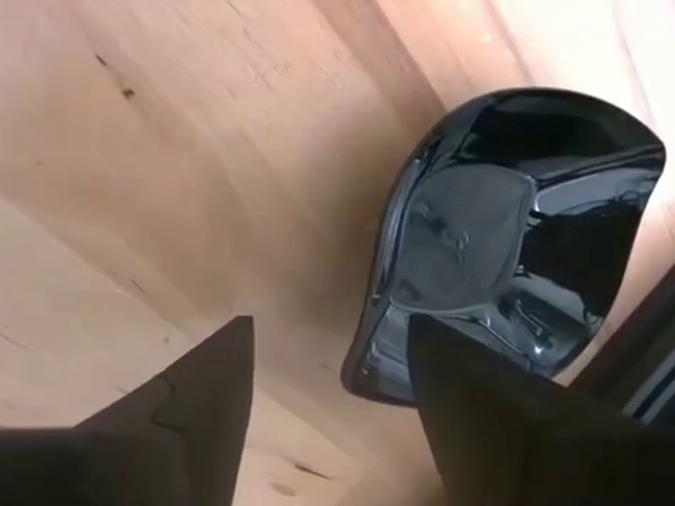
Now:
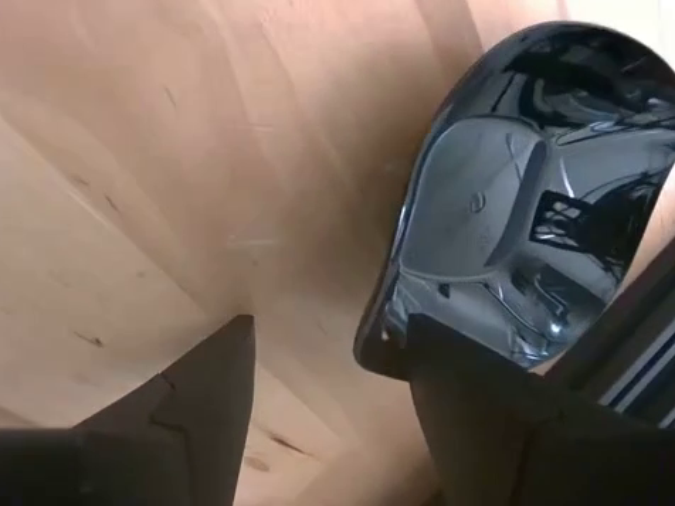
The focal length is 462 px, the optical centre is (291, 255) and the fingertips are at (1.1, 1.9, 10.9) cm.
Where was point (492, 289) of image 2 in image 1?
[480, 319]
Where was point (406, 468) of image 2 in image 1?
[428, 490]
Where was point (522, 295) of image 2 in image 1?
[507, 320]
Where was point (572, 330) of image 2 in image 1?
[555, 351]
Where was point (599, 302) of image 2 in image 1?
[578, 324]
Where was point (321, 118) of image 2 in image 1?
[303, 194]
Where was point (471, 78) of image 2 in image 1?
[434, 136]
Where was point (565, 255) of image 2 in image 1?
[546, 284]
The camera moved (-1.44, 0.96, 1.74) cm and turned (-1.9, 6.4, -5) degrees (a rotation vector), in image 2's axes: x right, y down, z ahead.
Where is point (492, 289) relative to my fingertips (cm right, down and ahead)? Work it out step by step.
Match in image 1: (480, 319)
Lens distortion: small
With the camera's turn undone = (480, 319) rotated by (1.9, -6.4, 5) degrees = (416, 315)
Disparity in x = 416 − 492 = -76 px
Pixels from centre = 416 − 291 = 125 px
Depth = (focal length × move right − pixels from centre × move ahead) ÷ disparity = (462 × (-1.44) − 125 × 1.74) ÷ (-76) = (-665.28 − 217.5) ÷ (-76) = -882.78 ÷ (-76) = 11.6 cm
Right of the camera = (x − centre x) × depth ÷ focal length = (492 − 291) × 11.6 ÷ 462 = 5.0 cm
Down from the camera = (y − centre y) × depth ÷ focal length = (289 − 255) × 11.6 ÷ 462 = 0.9 cm
Offset = (right, down, depth) − fingertips = (5.0, 0.9, 11.6) − (1.1, 1.9, 10.9) = (3.9, -1.0, 0.7) cm
Between the fingers? maybe
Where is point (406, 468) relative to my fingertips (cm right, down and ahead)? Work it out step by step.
Match in image 1: (428, 490)
Lens distortion: small
With the camera's turn undone = (428, 490) rotated by (1.9, -6.4, 5) degrees = (352, 474)
Disparity in x = 352 − 406 = -54 px
Pixels from centre = 352 − 291 = 61 px
Depth = (focal length × move right − pixels from centre × move ahead) ÷ disparity = (462 × (-1.44) − 61 × 1.74) ÷ (-54) = (-665.28 − 106.14) ÷ (-54) = -771.42 ÷ (-54) = 14.3 cm
Right of the camera = (x − centre x) × depth ÷ focal length = (406 − 291) × 14.3 ÷ 462 = 3.6 cm
Down from the camera = (y − centre y) × depth ÷ focal length = (468 − 255) × 14.3 ÷ 462 = 6.6 cm
Offset = (right, down, depth) − fingertips = (3.6, 6.6, 14.3) − (1.1, 1.9, 10.9) = (2.5, 4.7, 3.4) cm
Between the fingers? no
